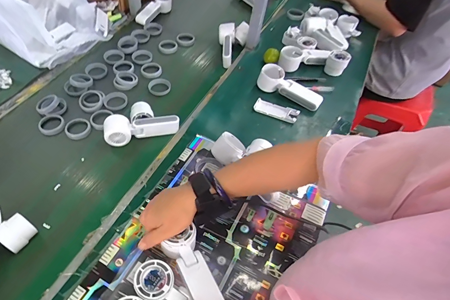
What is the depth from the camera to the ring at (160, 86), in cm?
73.9
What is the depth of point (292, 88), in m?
0.668
